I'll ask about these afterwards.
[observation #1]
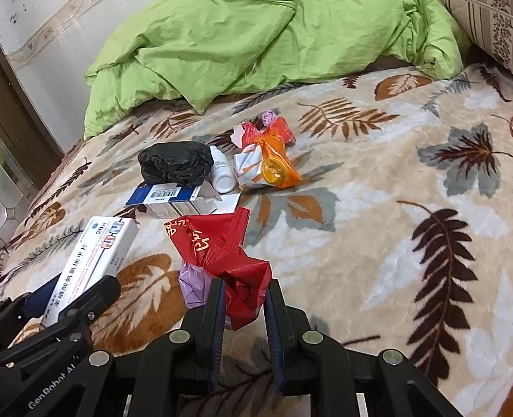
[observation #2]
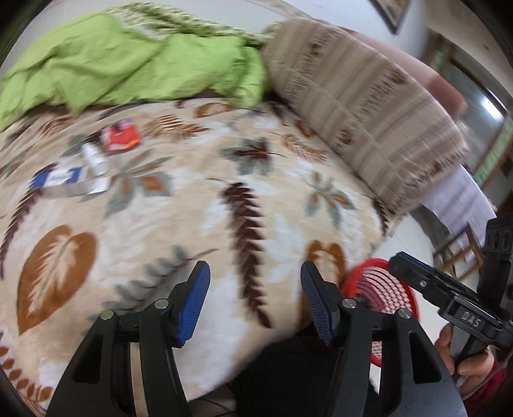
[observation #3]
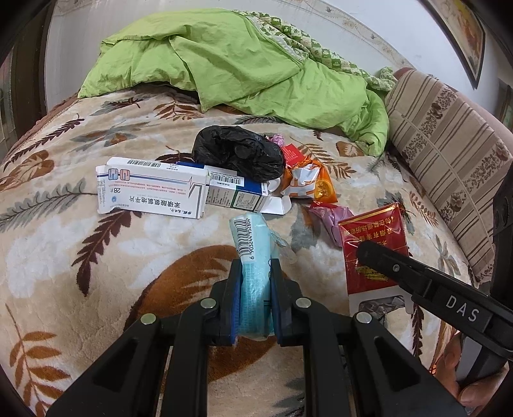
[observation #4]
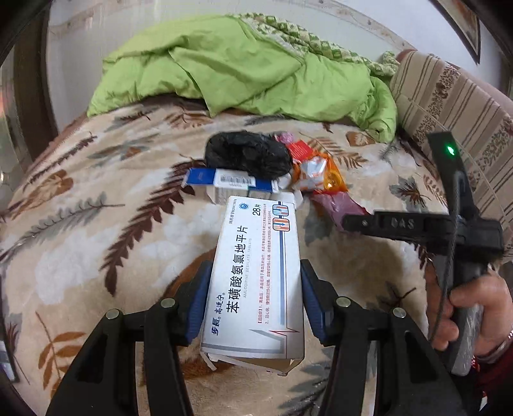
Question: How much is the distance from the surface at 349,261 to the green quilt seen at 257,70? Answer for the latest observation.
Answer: My estimate is 19.9 inches.

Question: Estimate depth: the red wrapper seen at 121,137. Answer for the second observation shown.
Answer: Close to 12.1 inches.

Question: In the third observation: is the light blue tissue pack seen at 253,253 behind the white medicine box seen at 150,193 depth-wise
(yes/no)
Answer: no

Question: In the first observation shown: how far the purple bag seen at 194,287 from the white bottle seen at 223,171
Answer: 8.1 inches or so.

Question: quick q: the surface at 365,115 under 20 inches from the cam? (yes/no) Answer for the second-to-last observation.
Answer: no

